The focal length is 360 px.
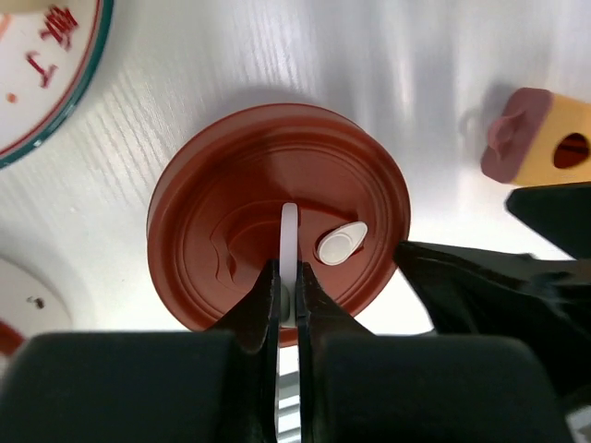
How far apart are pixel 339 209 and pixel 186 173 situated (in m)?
0.062

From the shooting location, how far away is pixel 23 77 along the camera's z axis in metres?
0.144

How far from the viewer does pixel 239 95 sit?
0.571 feet

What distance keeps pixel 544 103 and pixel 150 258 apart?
0.204 metres

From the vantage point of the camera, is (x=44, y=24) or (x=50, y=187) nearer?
(x=44, y=24)

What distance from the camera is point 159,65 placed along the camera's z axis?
0.531 ft

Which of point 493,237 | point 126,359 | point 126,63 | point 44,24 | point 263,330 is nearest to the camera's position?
point 126,359

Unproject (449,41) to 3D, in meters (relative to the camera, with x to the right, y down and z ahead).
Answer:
(0.078, -0.094, 0.183)

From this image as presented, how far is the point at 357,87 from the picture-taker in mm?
184

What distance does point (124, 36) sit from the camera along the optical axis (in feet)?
0.505

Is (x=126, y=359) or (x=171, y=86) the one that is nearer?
(x=126, y=359)

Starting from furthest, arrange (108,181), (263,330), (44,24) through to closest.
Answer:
1. (108,181)
2. (44,24)
3. (263,330)

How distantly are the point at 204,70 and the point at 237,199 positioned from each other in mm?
72

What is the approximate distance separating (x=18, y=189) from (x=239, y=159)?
123mm

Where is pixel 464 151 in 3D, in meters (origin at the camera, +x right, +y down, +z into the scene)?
(0.099, -0.043, 0.213)

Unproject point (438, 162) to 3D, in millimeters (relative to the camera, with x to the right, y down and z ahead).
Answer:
(84, -37, 213)

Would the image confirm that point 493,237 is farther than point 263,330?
Yes

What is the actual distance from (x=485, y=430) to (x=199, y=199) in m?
0.117

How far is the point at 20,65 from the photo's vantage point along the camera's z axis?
14.3 cm

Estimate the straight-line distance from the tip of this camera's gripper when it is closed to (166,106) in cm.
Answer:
9.8

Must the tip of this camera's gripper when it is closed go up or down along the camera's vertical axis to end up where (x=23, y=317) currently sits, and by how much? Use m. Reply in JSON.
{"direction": "down", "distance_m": 0.024}

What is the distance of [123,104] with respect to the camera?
16.6 centimetres

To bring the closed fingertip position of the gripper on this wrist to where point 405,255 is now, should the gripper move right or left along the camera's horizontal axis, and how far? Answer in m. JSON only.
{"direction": "right", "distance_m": 0.049}

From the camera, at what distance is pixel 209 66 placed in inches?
6.53

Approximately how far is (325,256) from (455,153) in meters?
0.115

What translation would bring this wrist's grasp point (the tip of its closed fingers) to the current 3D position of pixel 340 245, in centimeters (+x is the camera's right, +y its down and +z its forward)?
(2.0, -1.0, 0.4)

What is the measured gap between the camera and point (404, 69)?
0.605 ft
